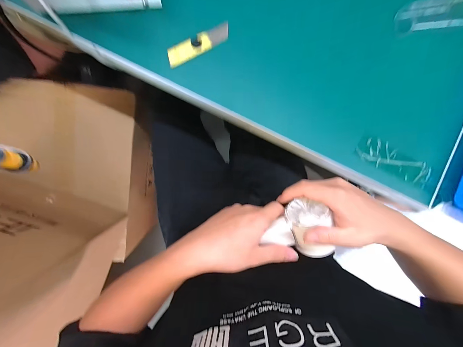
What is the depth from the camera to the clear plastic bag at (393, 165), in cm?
34.0
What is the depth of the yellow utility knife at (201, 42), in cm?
29.0
